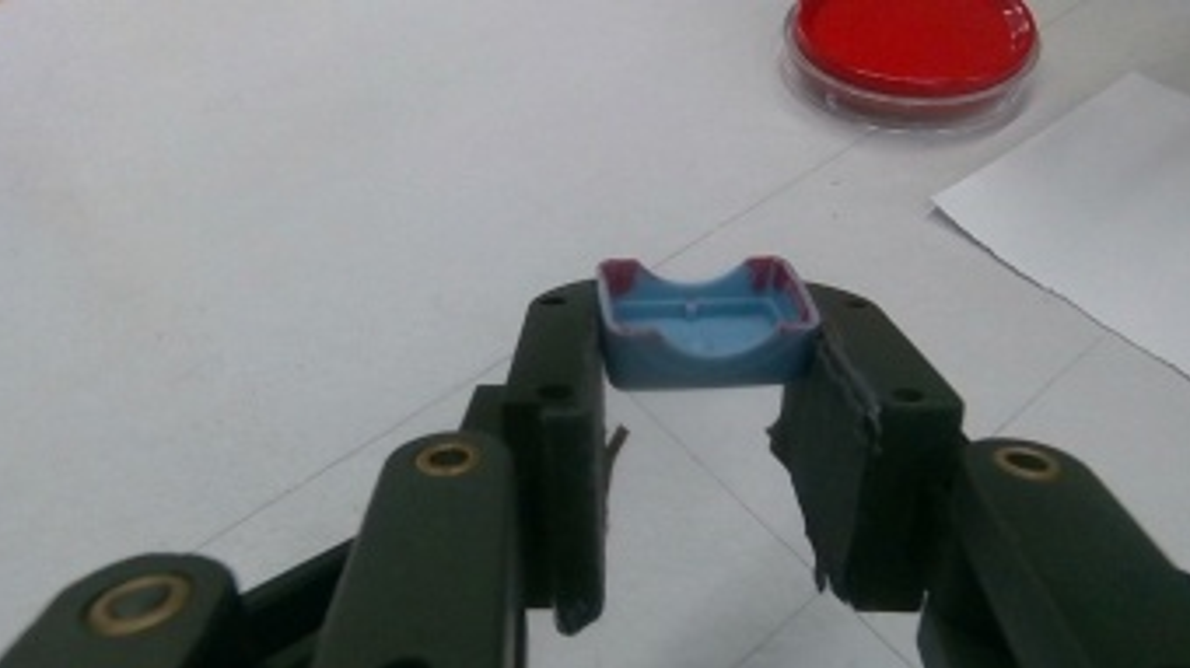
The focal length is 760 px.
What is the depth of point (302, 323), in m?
0.196
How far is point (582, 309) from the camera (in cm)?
10.6
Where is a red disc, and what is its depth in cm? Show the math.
Location: (904, 47)
Edge pixels: (803, 48), (1030, 48)
Apparent size = 1030 - 803 = 227 px
Actual size ≈ 7.0 cm
Distance = focal length × actual size / apparent size = 760 × 7.0 / 227 = 23.4 cm
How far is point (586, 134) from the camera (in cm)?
23.8
